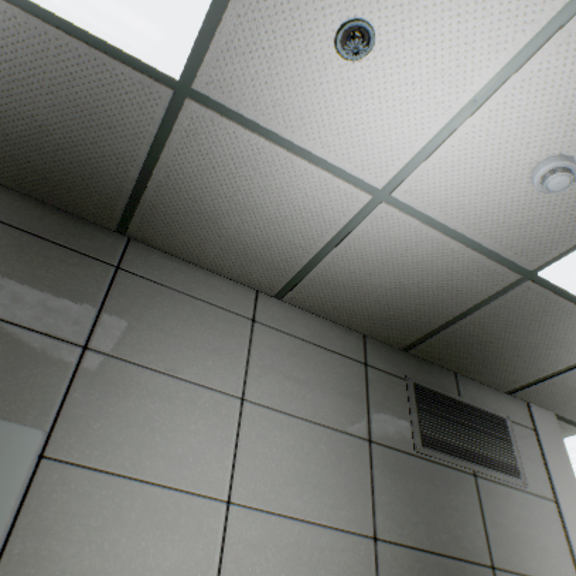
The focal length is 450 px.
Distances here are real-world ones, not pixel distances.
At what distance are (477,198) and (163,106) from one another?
4.77ft

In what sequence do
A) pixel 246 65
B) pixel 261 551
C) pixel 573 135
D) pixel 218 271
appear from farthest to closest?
pixel 218 271, pixel 261 551, pixel 573 135, pixel 246 65

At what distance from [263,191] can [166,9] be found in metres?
0.86

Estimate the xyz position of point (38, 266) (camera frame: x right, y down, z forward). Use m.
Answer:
(-1.21, -0.11, 2.11)

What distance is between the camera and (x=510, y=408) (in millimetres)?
3515

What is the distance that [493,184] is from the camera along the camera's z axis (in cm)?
205

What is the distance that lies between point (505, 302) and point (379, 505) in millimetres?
1334

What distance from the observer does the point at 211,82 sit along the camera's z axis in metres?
1.73

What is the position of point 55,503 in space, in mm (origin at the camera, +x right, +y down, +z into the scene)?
(-878, 806, 1685)

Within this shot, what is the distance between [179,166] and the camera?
2.06 meters

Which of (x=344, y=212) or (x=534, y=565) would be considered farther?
(x=534, y=565)

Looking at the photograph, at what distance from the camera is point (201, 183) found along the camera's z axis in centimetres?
213

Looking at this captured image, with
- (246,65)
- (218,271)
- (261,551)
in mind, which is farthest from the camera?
(218,271)

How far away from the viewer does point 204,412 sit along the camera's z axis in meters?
2.19

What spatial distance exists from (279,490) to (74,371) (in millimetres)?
1102

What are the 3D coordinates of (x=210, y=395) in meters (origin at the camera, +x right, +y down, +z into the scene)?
(-0.39, 0.53, 2.25)

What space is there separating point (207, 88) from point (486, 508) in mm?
2812

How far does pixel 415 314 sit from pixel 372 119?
139 cm

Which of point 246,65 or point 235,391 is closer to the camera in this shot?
point 246,65

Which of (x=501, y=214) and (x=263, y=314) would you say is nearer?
(x=501, y=214)

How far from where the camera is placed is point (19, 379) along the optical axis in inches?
71.7

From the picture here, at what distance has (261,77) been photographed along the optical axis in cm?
171

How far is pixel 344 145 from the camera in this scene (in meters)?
1.93
